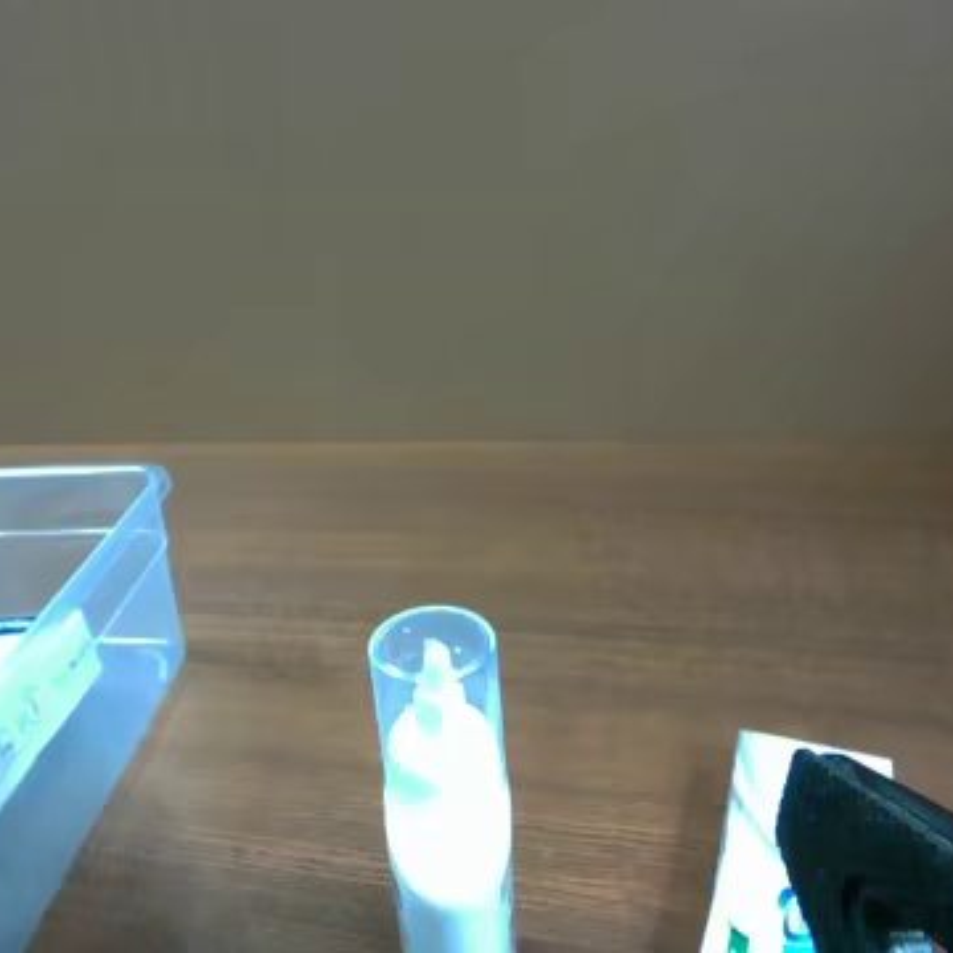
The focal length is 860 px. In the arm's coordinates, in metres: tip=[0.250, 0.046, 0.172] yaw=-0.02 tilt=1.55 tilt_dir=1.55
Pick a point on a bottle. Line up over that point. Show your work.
Bottle: at (432, 644)
Where the gripper would land: below the picture
Offset right in the picture ≈ 0.004 m
Offset up in the picture ≈ 0.081 m
Picture right, in the arm's axes = (cos(yaw), sin(yaw)) = (cos(-0.02), sin(-0.02)) = (1.000, -0.020)
Picture up, in the arm's axes = (-sin(yaw), cos(yaw)) = (0.020, 1.000)
Move = offset right × picture right + offset up × picture up = 0.004 × (1.000, -0.020) + 0.081 × (0.020, 1.000) = (0.006, 0.081) m
Goal = tip + move = (0.250, 0.046) + (0.006, 0.081) = (0.256, 0.127) m
Length of the move = √(0.006² + 0.081²) = 0.081 m
Lined up to begin with (within 0.02 m)? 0.081 ≥ 0.02, so no
